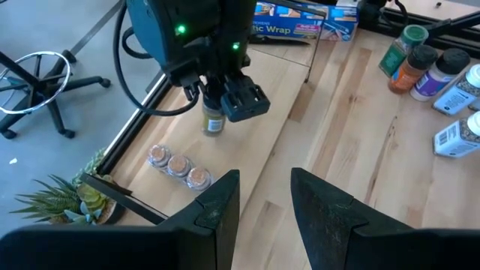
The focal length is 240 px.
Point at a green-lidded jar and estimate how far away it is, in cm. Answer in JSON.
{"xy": [414, 37], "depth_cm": 46.9}
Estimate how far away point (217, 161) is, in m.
0.456
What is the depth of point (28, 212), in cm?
38.4
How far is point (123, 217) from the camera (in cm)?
46.5
